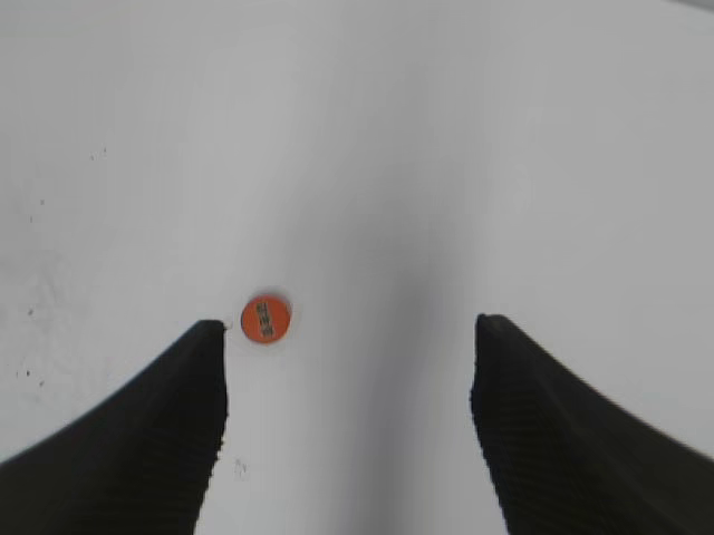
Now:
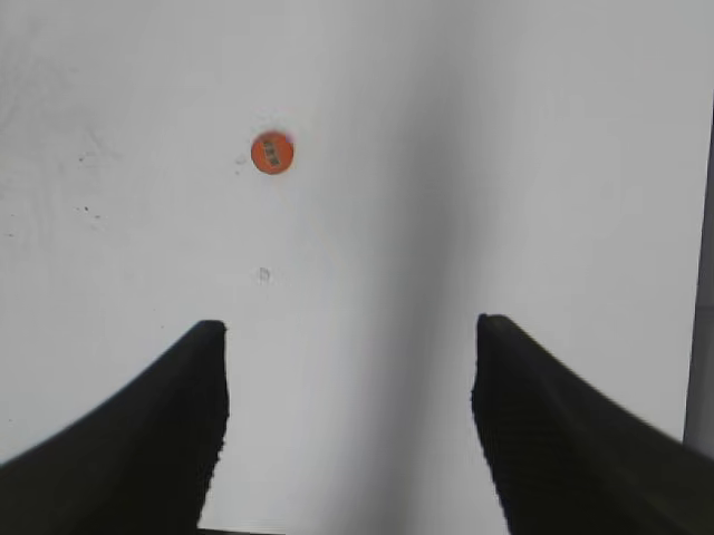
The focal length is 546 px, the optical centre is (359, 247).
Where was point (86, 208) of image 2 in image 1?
[28, 373]
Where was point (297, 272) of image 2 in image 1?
[281, 466]
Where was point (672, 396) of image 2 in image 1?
out of view
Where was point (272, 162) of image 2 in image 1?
[265, 330]
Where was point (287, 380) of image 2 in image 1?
out of view
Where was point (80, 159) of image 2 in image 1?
[30, 312]
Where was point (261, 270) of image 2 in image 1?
[237, 463]
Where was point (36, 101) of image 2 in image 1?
out of view
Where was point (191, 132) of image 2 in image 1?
[171, 286]
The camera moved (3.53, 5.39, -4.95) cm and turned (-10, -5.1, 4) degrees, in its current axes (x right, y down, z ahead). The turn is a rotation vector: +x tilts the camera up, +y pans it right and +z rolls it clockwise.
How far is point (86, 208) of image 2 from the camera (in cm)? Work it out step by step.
Match in image 1: (28, 373)
Lens distortion: small
Corrected for the turn = (28, 373) rotated by (10, 5.1, -4) degrees = (104, 291)
Parallax in y = 291 − 208 = 83 px
Pixels from centre = 291 − 247 = 44 px
Depth = (focal length × move down − pixels from centre × move ahead) ÷ parallax = (546 × 5.39 − 44 × (-4.95)) ÷ 83 = (2942.94 − (-217.8)) ÷ 83 = 3160.74 ÷ 83 = 38.1 cm
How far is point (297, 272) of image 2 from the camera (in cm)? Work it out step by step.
Match in image 1: (281, 466)
Lens distortion: small
Corrected for the turn = (281, 466) rotated by (10, 5.1, -4) degrees = (344, 363)
Parallax in y = 363 − 272 = 91 px
Pixels from centre = 363 − 247 = 116 px
Depth = (focal length × move down − pixels from centre × move ahead) ÷ parallax = (546 × 5.39 − 116 × (-4.95)) ÷ 91 = (2942.94 − (-574.2)) ÷ 91 = 3517.14 ÷ 91 = 38.6 cm
